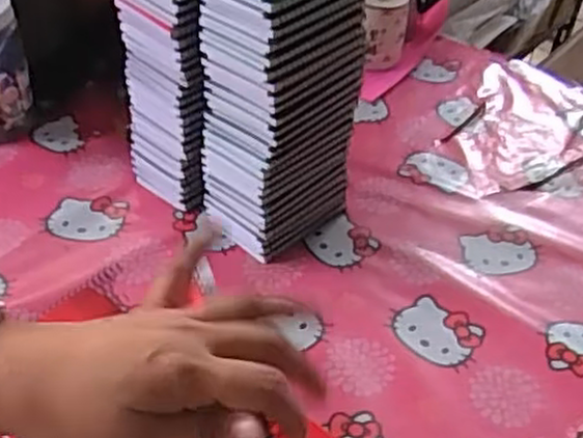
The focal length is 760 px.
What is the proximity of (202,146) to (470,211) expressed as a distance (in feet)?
1.034

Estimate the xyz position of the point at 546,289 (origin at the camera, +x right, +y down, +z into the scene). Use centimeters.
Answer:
(25.9, 7.3, 77.7)

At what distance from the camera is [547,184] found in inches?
35.57

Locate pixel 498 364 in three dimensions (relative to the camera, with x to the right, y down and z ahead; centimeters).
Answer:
(19.0, 13.5, 69.7)

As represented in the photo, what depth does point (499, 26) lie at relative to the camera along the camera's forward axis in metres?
1.374

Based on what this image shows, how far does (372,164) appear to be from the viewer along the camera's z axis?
0.916 metres

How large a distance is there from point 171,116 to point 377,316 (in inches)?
11.35

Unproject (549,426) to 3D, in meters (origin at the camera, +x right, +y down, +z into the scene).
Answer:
(0.221, 0.178, 0.649)

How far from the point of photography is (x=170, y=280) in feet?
1.253

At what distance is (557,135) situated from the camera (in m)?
0.986

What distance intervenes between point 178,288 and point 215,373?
0.069m

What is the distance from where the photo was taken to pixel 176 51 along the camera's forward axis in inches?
28.46

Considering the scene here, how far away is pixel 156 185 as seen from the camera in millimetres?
854

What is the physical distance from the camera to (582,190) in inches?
35.54

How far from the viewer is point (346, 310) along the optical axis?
736 millimetres

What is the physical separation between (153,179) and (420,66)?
1.458ft

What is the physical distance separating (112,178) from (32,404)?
583 mm
